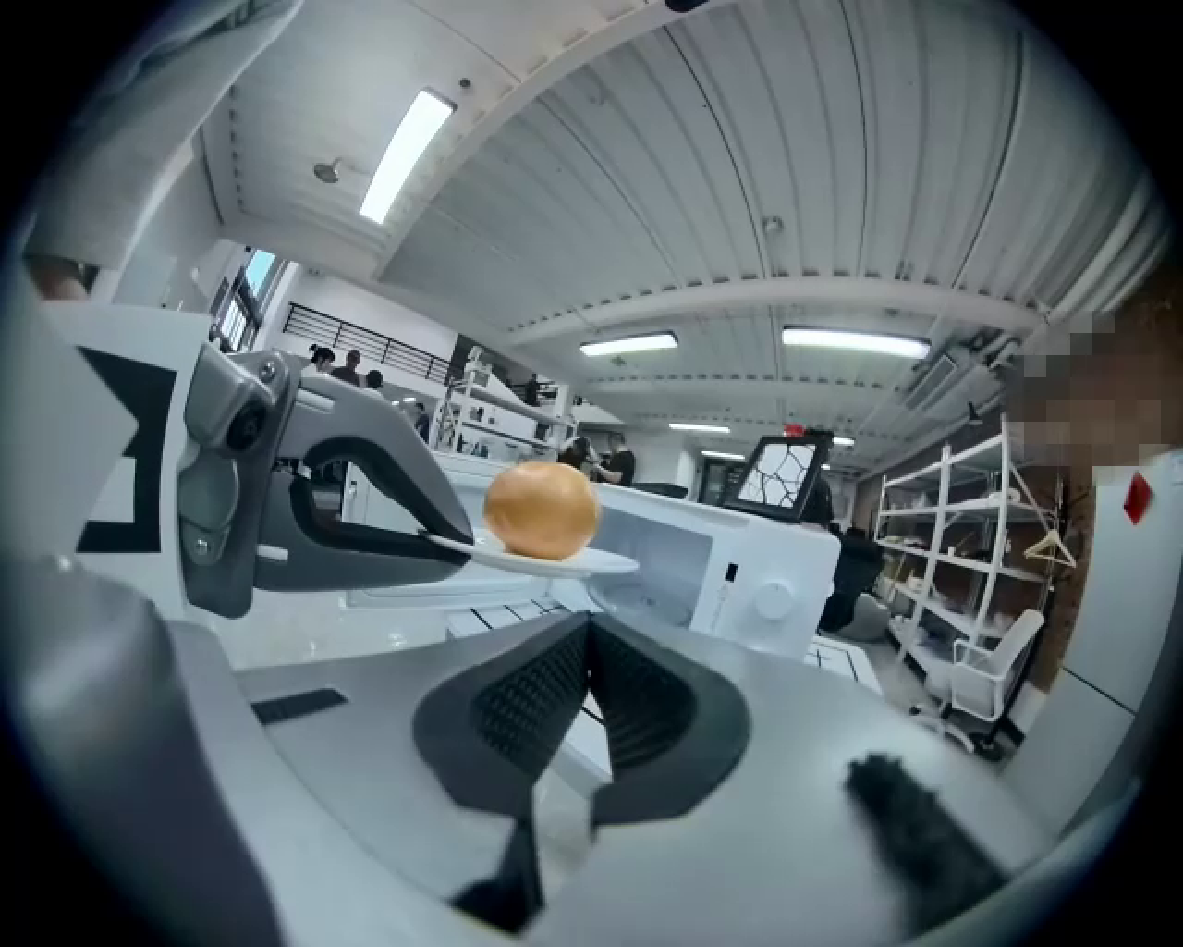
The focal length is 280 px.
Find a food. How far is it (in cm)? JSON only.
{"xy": [540, 507], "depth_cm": 14.8}
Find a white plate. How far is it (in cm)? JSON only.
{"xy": [487, 550], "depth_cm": 14.3}
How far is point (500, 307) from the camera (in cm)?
290.8
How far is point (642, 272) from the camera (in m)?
2.061
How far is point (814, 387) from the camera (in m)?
3.014
